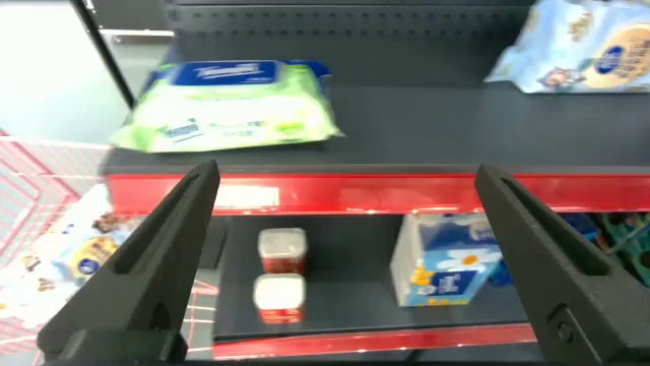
Relative to the camera, the blue-white box near (447, 262) sits at a depth of 53.8 cm.
The spot at pixel (388, 50) lies at roughly 48.2 cm from the camera.
Seen from the camera, the spot at pixel (557, 107) lies at a depth of 39.8 cm.
From where the picture was taken, the spot at pixel (168, 80) is about 30.0 cm away.
From the look of it, the spot at pixel (251, 220) is 78.7 cm from the camera.
